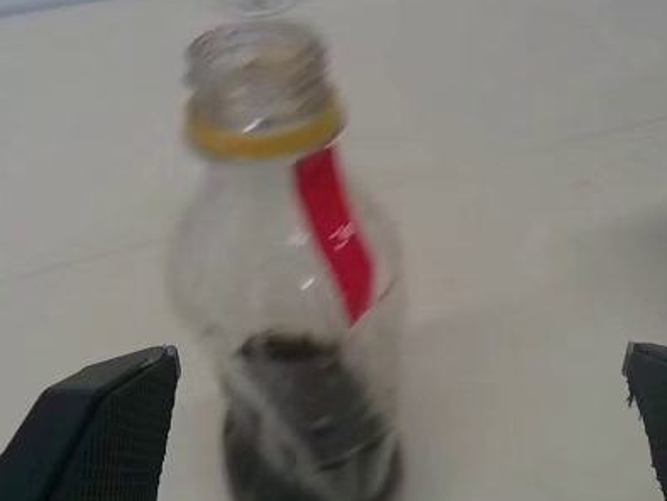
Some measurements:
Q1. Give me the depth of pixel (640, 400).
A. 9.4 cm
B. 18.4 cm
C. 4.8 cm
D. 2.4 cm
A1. A. 9.4 cm

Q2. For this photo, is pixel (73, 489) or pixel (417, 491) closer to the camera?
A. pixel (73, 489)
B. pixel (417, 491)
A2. A. pixel (73, 489)

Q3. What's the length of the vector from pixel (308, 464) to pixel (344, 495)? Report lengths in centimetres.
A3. 2.0 cm.

